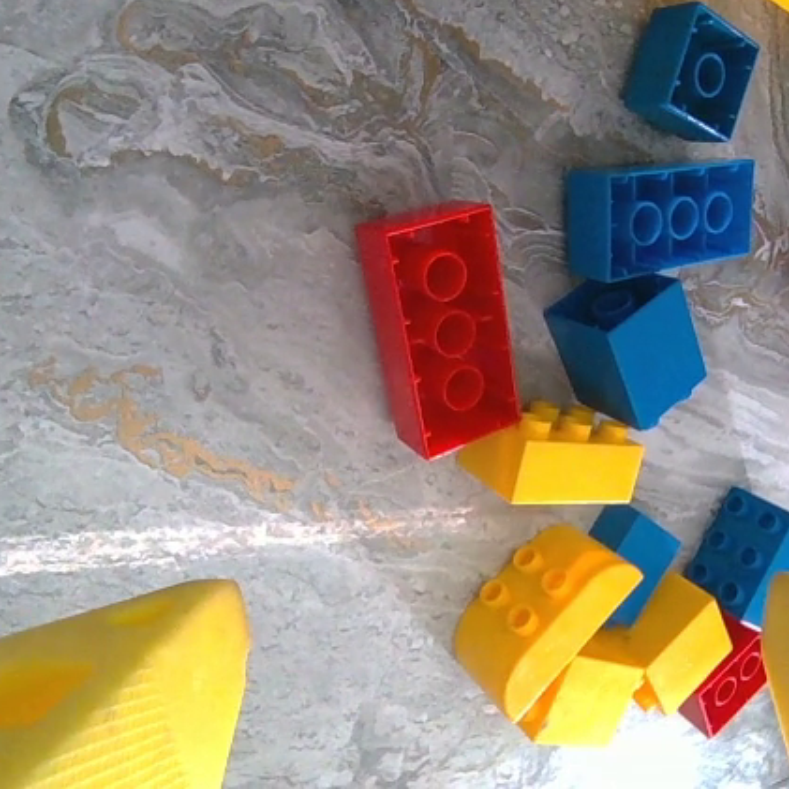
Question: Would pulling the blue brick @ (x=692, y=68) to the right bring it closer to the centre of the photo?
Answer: no

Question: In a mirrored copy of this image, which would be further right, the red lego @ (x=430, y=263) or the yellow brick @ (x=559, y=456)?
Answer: the red lego

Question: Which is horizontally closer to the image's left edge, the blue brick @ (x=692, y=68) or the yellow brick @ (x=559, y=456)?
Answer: the yellow brick

